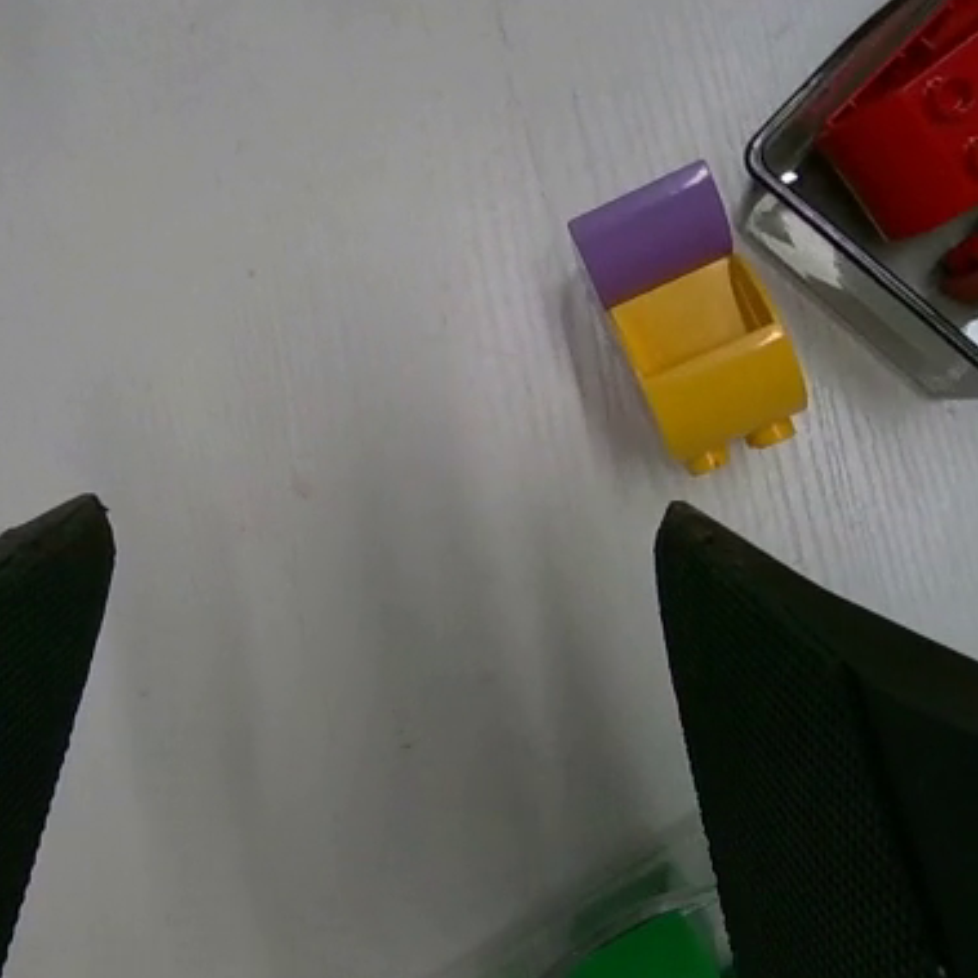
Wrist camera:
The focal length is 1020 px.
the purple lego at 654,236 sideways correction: right: 5.6 cm
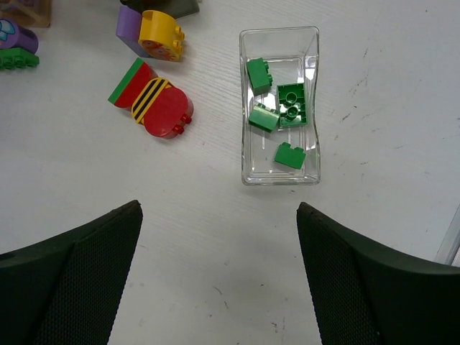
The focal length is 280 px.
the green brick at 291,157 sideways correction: right: 7.5 cm
